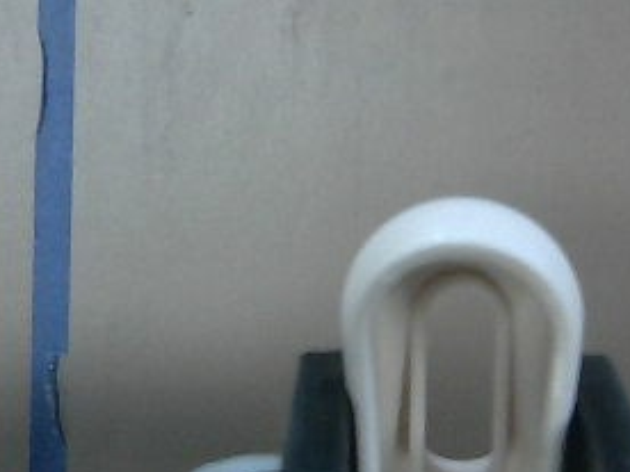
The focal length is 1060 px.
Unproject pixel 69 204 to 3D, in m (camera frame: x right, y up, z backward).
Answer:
(-0.063, 0.008, -0.275)

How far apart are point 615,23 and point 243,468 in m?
0.168

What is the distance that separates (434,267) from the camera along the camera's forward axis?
139 mm

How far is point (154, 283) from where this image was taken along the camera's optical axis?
0.272 meters

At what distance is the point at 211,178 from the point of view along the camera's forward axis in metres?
0.268

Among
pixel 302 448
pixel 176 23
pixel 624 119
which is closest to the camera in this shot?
pixel 302 448

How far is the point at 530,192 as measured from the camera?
0.253 meters

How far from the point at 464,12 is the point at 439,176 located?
4.1 cm

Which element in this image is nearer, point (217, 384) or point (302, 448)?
point (302, 448)

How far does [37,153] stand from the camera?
0.276 metres

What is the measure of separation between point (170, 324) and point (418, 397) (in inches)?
5.18

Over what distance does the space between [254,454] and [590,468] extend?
0.491 feet

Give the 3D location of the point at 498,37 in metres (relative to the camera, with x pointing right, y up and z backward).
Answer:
(0.045, 0.048, -0.253)

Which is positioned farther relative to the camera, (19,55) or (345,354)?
(19,55)

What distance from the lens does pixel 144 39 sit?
10.63 inches

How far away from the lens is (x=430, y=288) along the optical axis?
0.143 m

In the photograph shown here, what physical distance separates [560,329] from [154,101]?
160 millimetres

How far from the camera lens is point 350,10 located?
10.22 inches

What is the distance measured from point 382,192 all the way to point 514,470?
11.8 centimetres

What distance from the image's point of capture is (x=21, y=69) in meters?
0.277

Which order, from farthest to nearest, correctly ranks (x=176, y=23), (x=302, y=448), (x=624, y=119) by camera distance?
(x=176, y=23)
(x=624, y=119)
(x=302, y=448)

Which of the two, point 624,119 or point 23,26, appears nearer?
point 624,119

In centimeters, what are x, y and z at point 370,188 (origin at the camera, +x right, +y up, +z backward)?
(1.4, 1.2, -26.0)
